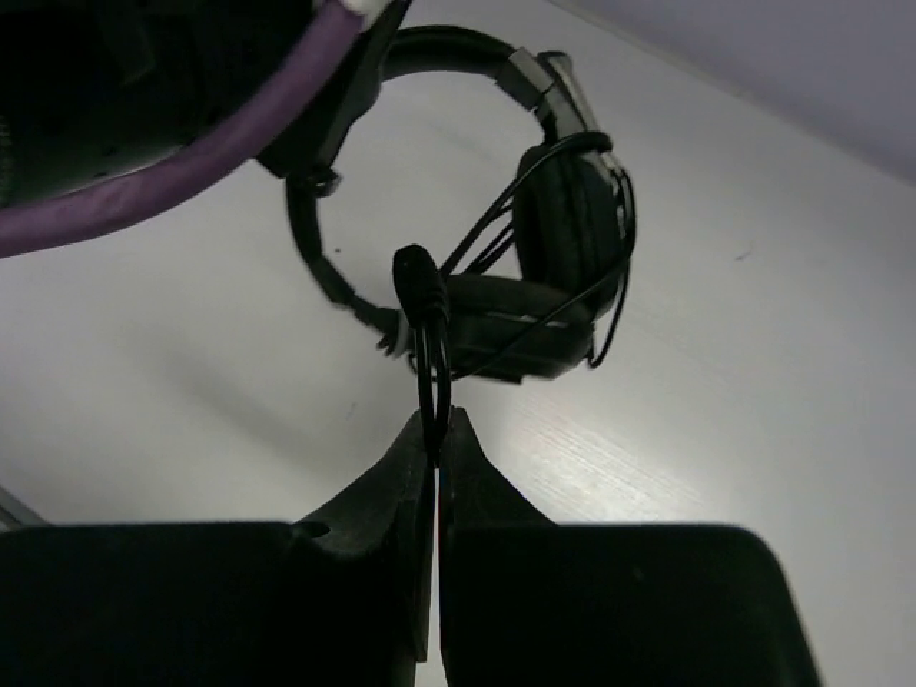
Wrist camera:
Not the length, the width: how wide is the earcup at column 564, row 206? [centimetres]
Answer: Best guess: 5.2 cm.
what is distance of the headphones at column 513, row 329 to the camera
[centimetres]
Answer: It's about 27.0 cm away.
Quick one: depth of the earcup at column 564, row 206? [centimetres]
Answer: 28.2 cm or so.
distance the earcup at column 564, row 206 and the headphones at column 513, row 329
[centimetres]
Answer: Roughly 6.8 cm.
